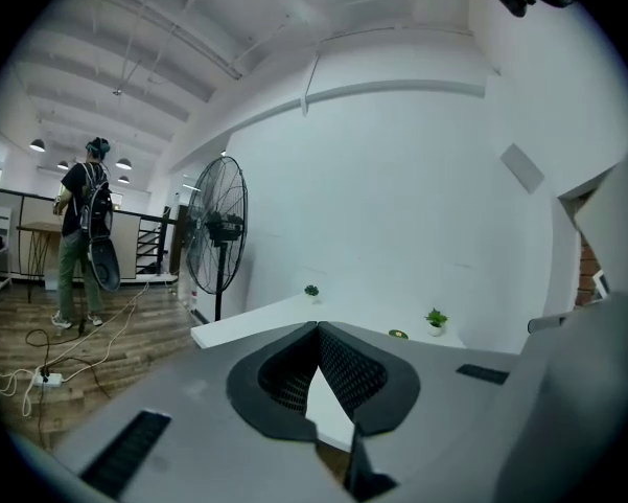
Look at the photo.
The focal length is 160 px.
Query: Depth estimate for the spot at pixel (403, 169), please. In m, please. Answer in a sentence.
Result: The range from the camera to the spot at pixel (403, 169) is 0.638m.
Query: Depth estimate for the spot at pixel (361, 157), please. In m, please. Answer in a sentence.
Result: The range from the camera to the spot at pixel (361, 157) is 0.735m.
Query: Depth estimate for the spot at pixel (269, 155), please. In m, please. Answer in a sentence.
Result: The range from the camera to the spot at pixel (269, 155) is 1.044m.
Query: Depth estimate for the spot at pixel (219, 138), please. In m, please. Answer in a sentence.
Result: The range from the camera to the spot at pixel (219, 138) is 1.452m.
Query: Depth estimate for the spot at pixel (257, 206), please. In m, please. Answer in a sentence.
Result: The range from the camera to the spot at pixel (257, 206) is 1.051m.
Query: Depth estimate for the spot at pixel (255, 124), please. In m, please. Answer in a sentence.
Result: The range from the camera to the spot at pixel (255, 124) is 1.178m.
